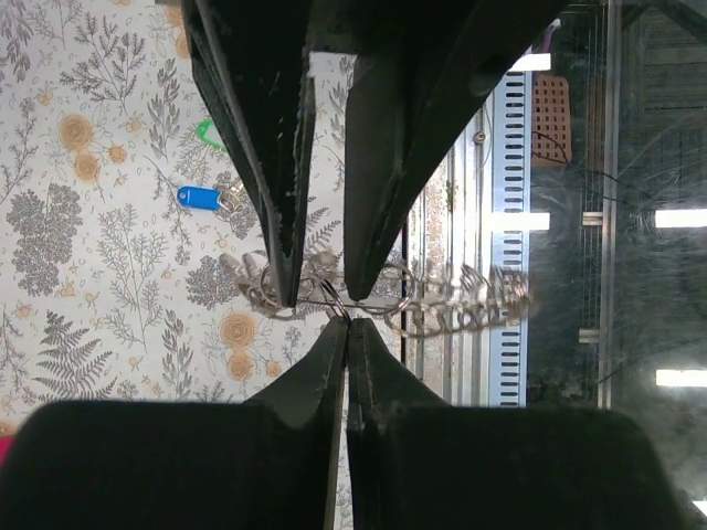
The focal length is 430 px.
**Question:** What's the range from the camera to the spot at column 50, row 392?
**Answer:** Depth: 490 mm.

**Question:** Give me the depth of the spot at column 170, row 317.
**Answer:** 479 mm.

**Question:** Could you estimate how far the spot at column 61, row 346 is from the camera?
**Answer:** That's 487 mm.

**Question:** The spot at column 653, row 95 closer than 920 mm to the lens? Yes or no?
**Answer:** Yes.

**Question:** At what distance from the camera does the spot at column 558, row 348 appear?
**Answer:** That's 457 mm.

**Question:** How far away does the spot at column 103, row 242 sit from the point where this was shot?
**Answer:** The depth is 480 mm.

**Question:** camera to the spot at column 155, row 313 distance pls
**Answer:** I'd say 480 mm.

